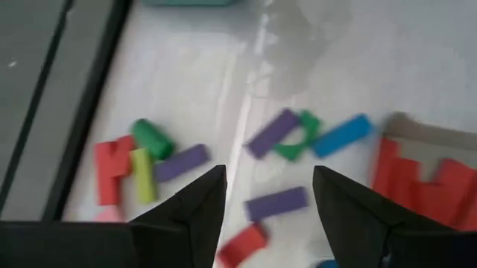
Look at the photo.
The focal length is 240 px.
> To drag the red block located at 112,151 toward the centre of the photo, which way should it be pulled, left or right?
right
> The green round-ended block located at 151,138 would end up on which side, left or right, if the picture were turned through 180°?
right
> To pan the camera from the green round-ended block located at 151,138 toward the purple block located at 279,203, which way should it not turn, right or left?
left
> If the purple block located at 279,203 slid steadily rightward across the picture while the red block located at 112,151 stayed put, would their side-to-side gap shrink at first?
no
